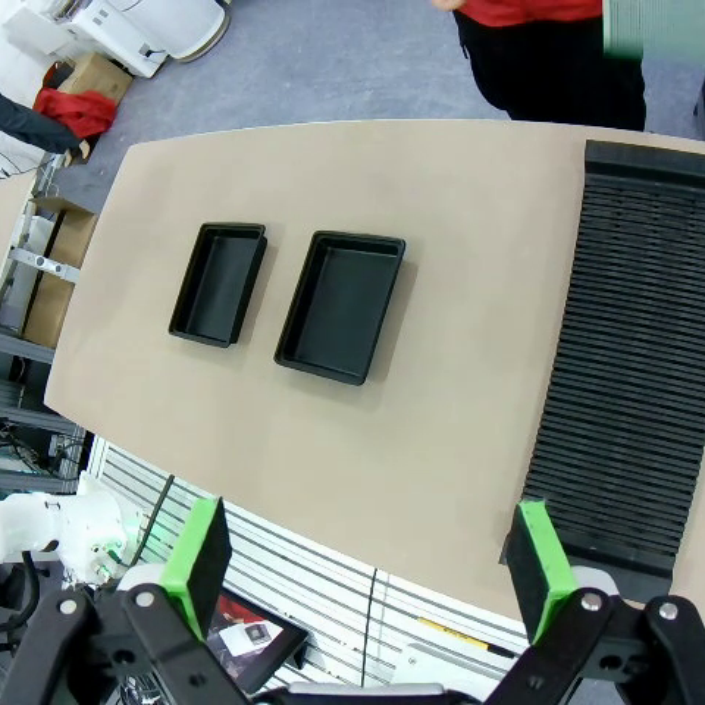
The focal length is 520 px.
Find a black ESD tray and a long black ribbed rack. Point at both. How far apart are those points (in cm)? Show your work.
Black ESD tray: at (222, 270), depth ~ 80.4 cm
Long black ribbed rack: at (633, 378), depth ~ 49.3 cm
Offset across the image ~ 52.8 cm
Depth offset = 80.4 - 49.3 = 31.1 cm
Distance = sqrt(offset across the image**2 + depth offset**2) = sqrt(52.8**2 + 31.1**2) = 61.3 cm
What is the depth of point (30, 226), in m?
2.149
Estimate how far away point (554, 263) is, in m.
0.578
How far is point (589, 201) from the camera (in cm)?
54.6
